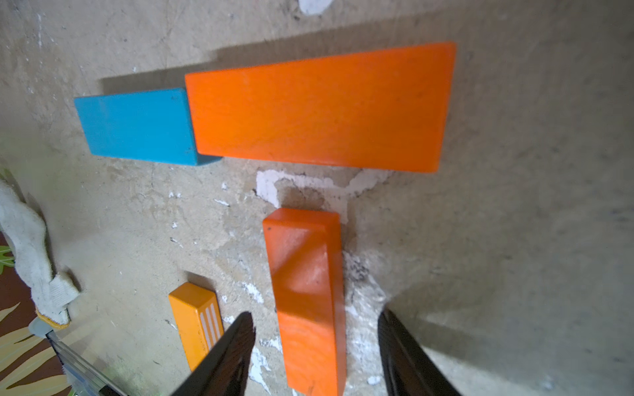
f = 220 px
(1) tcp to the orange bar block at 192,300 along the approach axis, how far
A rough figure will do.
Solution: 34 mm.
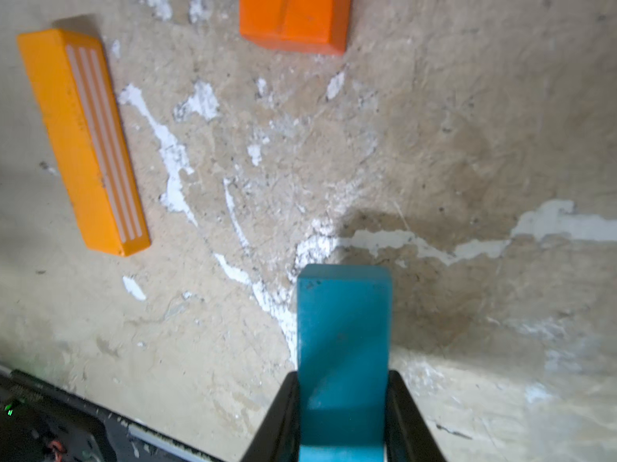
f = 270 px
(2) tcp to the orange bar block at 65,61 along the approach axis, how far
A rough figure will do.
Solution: 53 mm.
